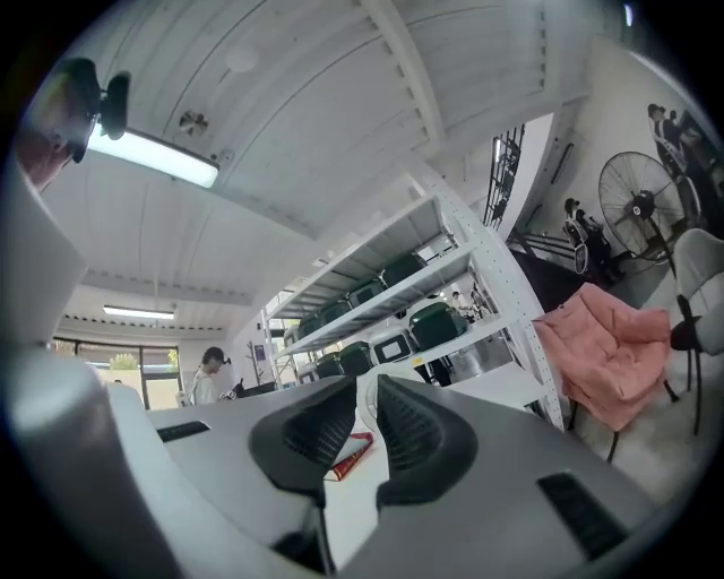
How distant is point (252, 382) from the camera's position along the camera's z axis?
3937 mm

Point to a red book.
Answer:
[351,452]

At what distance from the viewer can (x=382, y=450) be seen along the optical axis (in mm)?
545

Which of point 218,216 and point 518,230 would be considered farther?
point 518,230

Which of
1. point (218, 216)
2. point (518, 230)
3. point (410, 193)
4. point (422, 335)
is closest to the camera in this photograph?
point (422, 335)

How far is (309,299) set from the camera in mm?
1791

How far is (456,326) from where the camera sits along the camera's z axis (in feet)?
3.196

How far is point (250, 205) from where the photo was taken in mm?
1563

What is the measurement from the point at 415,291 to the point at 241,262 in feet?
8.493

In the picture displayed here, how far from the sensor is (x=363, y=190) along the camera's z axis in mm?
2046

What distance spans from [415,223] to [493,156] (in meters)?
5.260

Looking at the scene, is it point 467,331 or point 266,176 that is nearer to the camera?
point 467,331

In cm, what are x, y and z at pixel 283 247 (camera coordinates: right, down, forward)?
(-121.8, -69.6, 244.3)

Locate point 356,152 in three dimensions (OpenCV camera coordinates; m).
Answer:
(-0.069, -1.559, 1.594)

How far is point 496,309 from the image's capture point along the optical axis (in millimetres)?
1217

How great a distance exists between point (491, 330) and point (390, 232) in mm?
947

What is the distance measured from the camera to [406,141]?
1.605 metres

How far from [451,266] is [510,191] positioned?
5.327m
